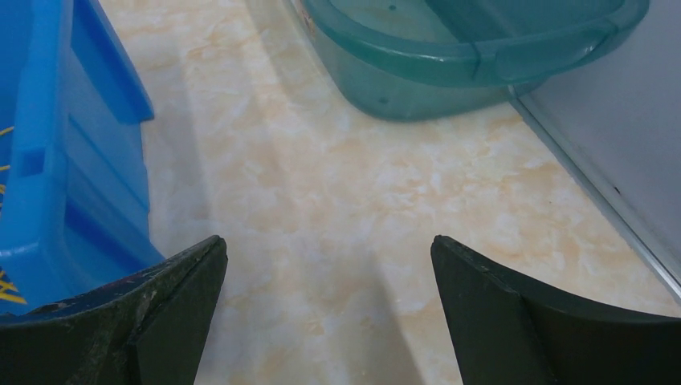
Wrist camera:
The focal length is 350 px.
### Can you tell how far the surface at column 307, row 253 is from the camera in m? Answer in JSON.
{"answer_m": 0.213}

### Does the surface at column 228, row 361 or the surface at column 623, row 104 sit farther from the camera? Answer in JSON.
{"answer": "surface at column 623, row 104"}

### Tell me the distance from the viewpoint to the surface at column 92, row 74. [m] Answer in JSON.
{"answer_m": 0.186}

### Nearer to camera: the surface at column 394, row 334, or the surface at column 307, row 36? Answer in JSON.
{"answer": "surface at column 394, row 334"}

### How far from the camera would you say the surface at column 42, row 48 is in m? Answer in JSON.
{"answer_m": 0.132}

